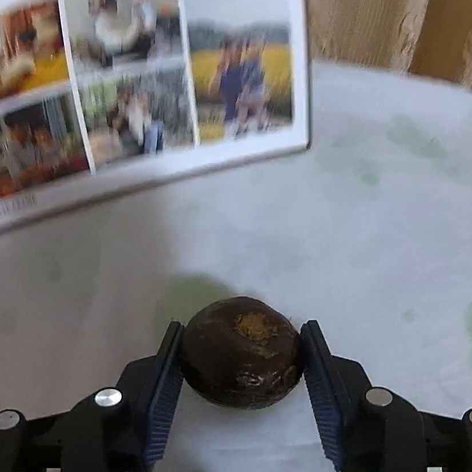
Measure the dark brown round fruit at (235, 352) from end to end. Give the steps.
Physical size ≈ 3.7 cm
Edge pixels: (182, 352), (298, 352)
Apparent size = 298 - 182 = 116 px
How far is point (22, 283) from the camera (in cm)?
16.1
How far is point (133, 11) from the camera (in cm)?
15.5
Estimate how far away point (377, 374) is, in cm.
14.2
